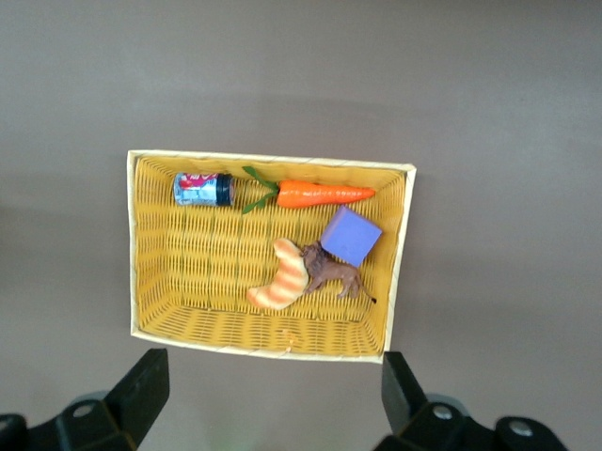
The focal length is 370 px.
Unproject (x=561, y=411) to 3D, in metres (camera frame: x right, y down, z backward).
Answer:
(0.426, 0.305, -0.596)

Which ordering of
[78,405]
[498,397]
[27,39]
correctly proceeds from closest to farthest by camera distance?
[78,405] < [27,39] < [498,397]

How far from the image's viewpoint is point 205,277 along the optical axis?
58.2cm

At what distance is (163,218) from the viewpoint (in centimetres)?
55.9

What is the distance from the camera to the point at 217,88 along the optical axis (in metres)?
0.53

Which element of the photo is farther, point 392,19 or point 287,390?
point 287,390

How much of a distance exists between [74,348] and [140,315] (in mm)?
174

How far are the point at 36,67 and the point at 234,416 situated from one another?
63.7 cm

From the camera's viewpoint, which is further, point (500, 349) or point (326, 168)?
point (500, 349)

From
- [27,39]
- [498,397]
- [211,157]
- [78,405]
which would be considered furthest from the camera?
[498,397]

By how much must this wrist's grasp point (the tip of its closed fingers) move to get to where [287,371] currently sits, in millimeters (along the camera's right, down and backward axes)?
(-16, 181, -440)

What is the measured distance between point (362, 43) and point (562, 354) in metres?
0.58

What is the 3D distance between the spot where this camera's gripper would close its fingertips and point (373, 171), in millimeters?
371

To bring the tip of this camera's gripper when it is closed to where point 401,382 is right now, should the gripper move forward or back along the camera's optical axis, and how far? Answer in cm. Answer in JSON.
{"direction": "back", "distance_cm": 4.2}

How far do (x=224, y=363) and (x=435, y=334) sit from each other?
34.9 centimetres

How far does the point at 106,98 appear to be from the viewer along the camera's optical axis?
0.54 metres

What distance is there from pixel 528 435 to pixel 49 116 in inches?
26.60

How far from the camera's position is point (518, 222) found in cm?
54.8

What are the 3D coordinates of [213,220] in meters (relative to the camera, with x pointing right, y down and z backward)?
(-0.140, -0.010, -0.564)

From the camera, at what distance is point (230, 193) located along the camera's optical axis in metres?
0.52

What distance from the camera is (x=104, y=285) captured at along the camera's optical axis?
0.59m

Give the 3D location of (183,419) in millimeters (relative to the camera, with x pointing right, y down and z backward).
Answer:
(-208, 335, -628)

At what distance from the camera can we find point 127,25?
52.3 cm

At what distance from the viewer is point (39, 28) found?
0.53 meters

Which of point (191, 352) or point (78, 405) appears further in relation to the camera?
point (191, 352)

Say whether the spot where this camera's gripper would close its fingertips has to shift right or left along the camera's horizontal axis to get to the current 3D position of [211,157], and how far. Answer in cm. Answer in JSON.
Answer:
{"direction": "left", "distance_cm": 11.3}

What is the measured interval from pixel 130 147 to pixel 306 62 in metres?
0.29
